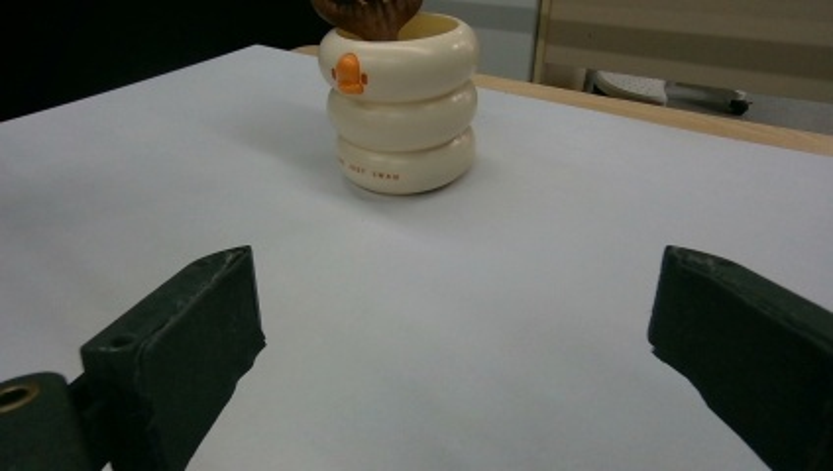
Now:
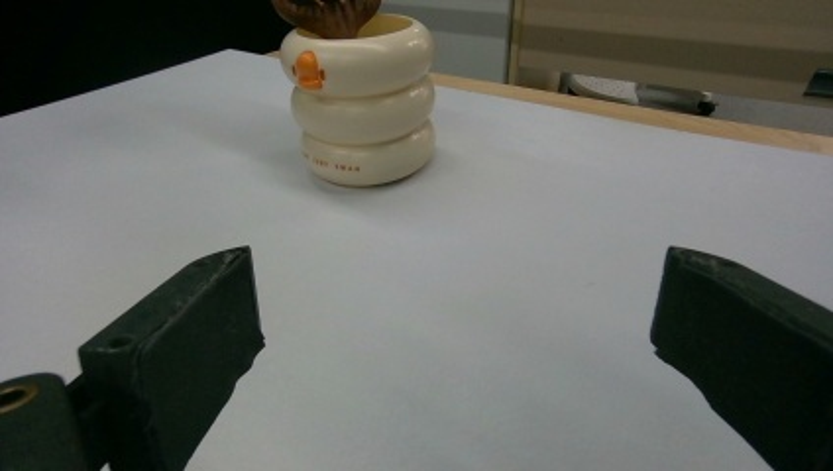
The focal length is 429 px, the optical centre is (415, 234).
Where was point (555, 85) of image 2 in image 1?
[580, 83]
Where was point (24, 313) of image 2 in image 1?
[59, 322]
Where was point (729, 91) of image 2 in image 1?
[763, 90]
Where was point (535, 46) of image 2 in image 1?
[562, 42]
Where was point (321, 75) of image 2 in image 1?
[363, 79]
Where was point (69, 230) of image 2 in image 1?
[102, 235]
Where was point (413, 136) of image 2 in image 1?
[453, 142]
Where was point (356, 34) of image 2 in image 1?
[397, 35]
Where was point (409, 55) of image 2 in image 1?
[454, 59]
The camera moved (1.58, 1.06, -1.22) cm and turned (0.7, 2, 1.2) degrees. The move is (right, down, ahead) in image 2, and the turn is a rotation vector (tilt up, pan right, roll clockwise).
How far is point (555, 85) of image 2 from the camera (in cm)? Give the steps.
In image 1: (580, 83)
Lens distortion: small
With the camera's turn undone = (580, 83) rotated by (-0.7, -2, -1.2) degrees = (559, 88)
Parallax in x = 559 - 555 = 4 px, too small to triangulate
Depth by eye ≈ 192.7 cm
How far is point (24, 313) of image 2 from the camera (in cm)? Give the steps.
In image 1: (59, 322)
Lens distortion: small
With the camera's turn undone = (59, 322) rotated by (-0.7, -2, -1.2) degrees = (34, 338)
Parallax in y = 338 - 313 = 25 px
Pixels from centre = 338 - 234 = 104 px
Depth = (focal length * move down - pixels from centre * move ahead) / parallax = (429 * 1.06 - 104 * (-1.22)) / 25 = (454.74 - (-126.88)) / 25 = 581.62 / 25 = 23.3 cm
